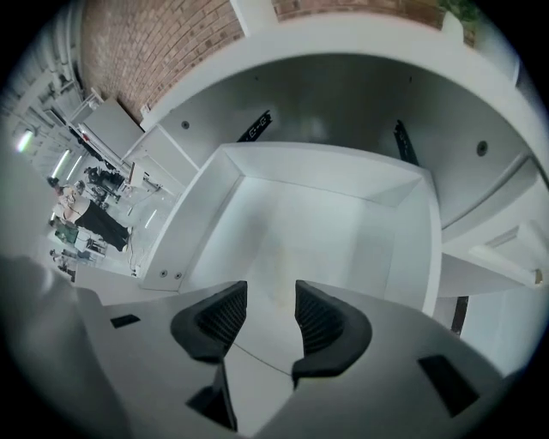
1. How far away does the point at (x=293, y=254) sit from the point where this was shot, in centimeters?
Approximately 18.1 cm.
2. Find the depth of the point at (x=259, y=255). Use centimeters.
Approximately 19.6 cm.
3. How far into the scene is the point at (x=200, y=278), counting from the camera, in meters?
Approximately 0.207 m.
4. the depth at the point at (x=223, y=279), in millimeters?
Approximately 197 mm.
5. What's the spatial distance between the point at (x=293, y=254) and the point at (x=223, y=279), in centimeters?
Approximately 12.5 cm.
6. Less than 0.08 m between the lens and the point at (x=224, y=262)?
No.
